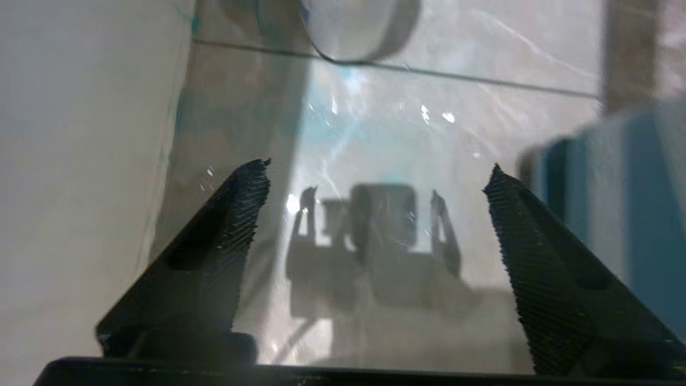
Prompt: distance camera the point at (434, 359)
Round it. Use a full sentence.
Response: The distance between the lens and the point at (434, 359) is 23 cm.

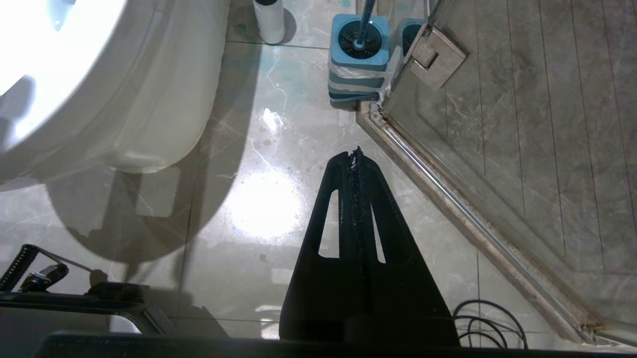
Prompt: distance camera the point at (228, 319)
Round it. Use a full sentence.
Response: The distance between the lens and the point at (228, 319) is 60 cm.

